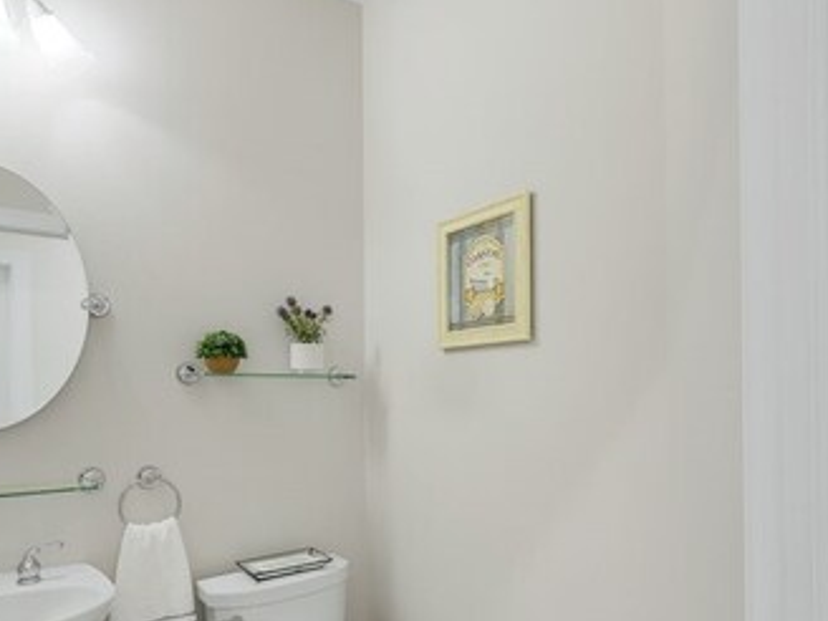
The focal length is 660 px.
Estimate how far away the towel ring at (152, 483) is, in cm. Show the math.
Endpoints: (118, 497), (182, 496)
True size ≈ 17.9 cm
Size in pixels = √((182 - 118)² + (497 - 496)²) = 64 px
Distance = focal length · true size / size in pixels = 660 · 17.9 / 64 = 184.6 cm
